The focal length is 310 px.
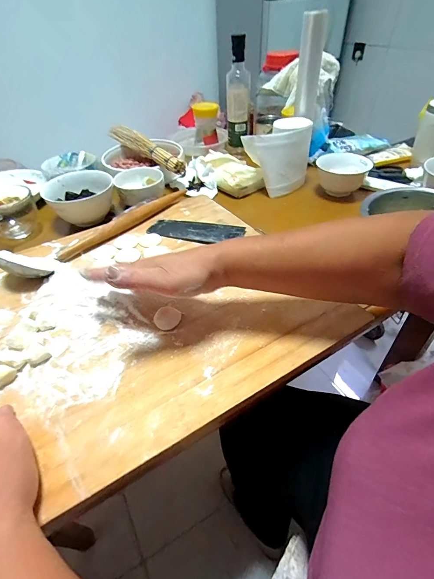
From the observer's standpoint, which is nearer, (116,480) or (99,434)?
(116,480)

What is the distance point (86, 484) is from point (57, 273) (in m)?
0.319

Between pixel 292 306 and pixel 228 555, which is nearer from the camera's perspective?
pixel 292 306

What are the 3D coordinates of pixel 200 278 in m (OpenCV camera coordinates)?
(-0.017, -0.012, 0.335)

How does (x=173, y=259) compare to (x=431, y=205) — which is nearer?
(x=173, y=259)

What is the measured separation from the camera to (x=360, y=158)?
68.9cm

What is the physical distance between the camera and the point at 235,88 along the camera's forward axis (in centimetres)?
78.3

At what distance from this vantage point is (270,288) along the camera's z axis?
365 millimetres

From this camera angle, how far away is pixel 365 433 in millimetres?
280

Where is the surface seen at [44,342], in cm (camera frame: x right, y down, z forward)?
(-21.9, 6.8, 39.2)

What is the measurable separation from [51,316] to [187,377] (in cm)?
21.7

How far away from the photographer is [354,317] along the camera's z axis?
1.325 feet

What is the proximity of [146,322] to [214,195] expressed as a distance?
1.425 ft

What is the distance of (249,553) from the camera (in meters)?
0.919

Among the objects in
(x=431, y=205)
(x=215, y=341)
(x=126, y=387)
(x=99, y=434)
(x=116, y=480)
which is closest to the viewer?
(x=116, y=480)

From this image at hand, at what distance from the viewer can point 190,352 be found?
38.1cm

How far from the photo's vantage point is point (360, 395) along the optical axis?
1164mm

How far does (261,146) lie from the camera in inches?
25.74

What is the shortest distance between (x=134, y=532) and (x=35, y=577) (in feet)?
2.913

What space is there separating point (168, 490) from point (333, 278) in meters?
0.969

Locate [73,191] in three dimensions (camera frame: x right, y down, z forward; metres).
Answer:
(-0.310, -0.212, 0.672)

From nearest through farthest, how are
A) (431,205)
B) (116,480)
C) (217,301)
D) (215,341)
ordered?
(116,480), (215,341), (217,301), (431,205)

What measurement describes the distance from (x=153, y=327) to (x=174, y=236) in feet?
0.695
